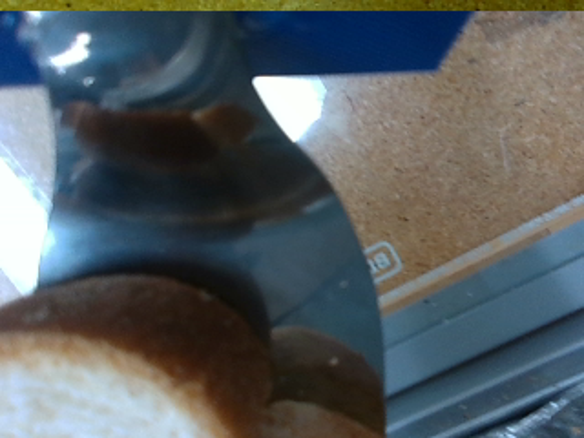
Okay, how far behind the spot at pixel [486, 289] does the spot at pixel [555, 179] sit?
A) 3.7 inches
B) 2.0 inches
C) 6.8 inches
B
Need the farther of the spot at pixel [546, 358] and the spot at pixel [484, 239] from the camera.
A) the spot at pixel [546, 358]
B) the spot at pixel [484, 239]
B
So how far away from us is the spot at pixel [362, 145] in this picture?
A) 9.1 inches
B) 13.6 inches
A
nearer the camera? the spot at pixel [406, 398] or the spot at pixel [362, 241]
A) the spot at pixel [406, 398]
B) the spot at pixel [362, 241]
A
